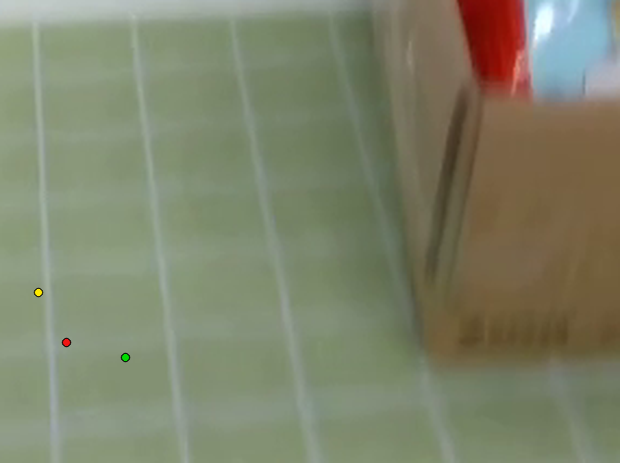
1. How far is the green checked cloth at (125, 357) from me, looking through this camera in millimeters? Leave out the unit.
532
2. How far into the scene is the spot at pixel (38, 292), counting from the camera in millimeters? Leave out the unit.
553
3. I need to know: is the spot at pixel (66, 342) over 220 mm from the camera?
Yes.
